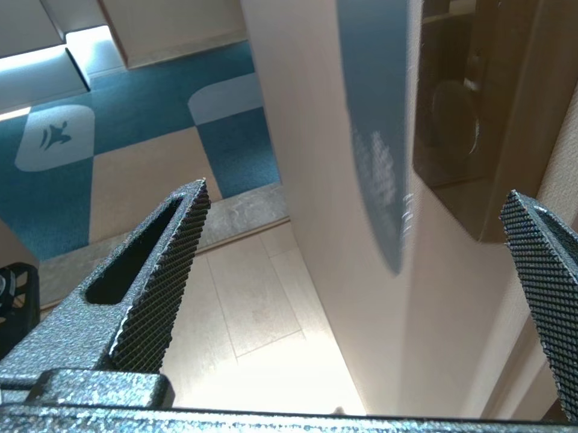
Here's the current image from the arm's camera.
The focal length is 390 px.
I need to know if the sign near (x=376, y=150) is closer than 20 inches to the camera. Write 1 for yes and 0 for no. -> 1
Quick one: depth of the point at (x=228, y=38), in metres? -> 2.783
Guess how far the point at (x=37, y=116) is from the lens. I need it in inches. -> 97.0
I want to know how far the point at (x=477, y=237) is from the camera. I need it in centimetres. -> 18.3
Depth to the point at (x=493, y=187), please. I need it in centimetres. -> 15.9
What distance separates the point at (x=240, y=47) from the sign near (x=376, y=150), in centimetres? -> 270.3
